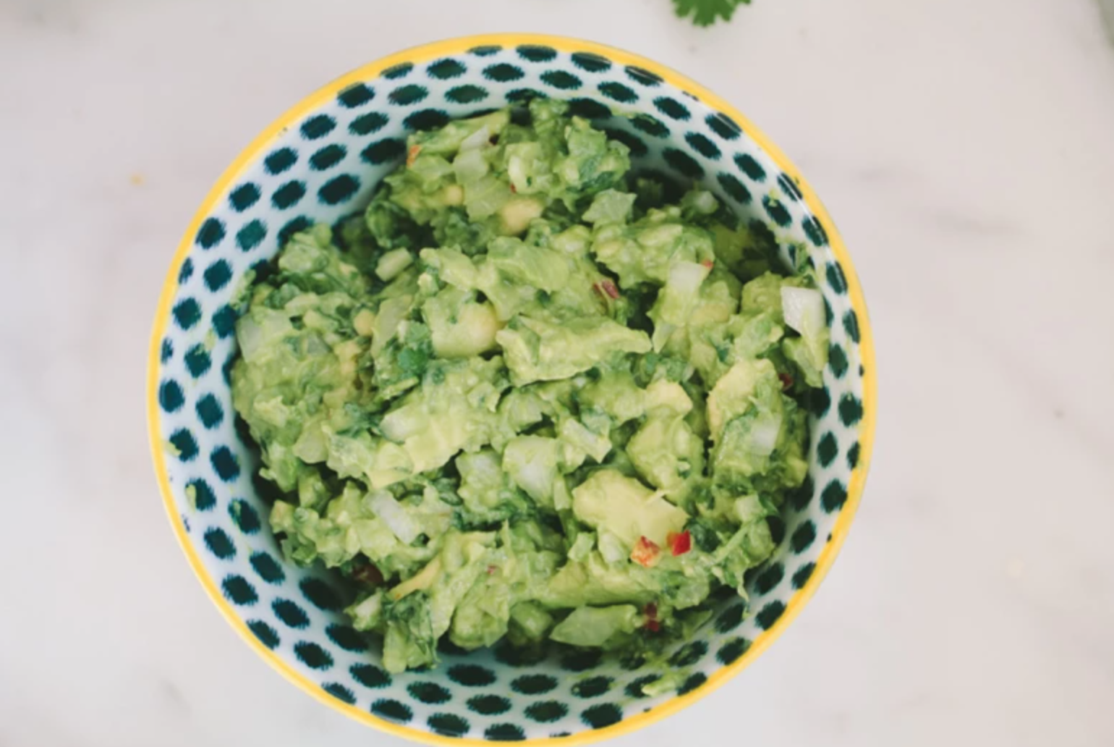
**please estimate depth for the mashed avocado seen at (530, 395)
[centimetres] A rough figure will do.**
Looks like 29 centimetres.

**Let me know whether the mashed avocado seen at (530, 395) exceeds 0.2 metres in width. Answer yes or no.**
No

